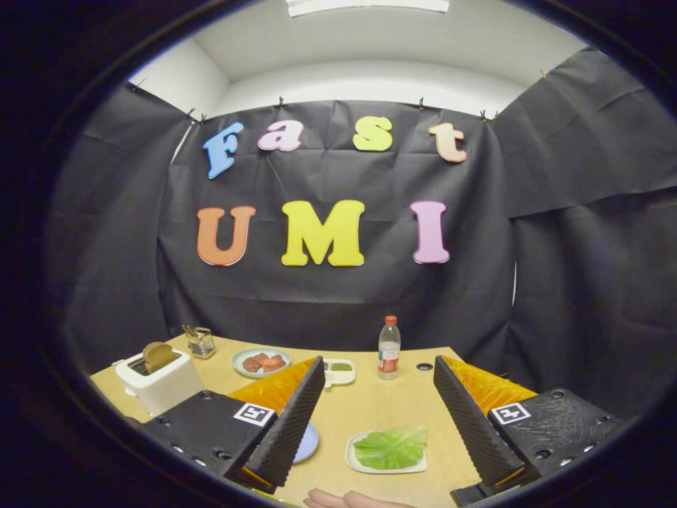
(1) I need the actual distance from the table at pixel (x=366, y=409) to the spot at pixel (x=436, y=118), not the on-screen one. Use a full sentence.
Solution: The 3D distance between the table at pixel (x=366, y=409) and the spot at pixel (x=436, y=118) comes to 1474 mm.
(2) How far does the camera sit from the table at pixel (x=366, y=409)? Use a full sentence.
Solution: Along the camera's viewing axis, the table at pixel (x=366, y=409) is 422 mm out.
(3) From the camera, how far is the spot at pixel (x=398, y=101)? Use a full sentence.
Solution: The depth of the spot at pixel (x=398, y=101) is 977 mm.
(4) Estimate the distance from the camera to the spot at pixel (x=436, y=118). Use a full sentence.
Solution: The range from the camera to the spot at pixel (x=436, y=118) is 949 mm.
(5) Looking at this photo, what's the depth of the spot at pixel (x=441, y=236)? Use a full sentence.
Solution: From the viewpoint of this photo, the spot at pixel (x=441, y=236) is 915 mm away.
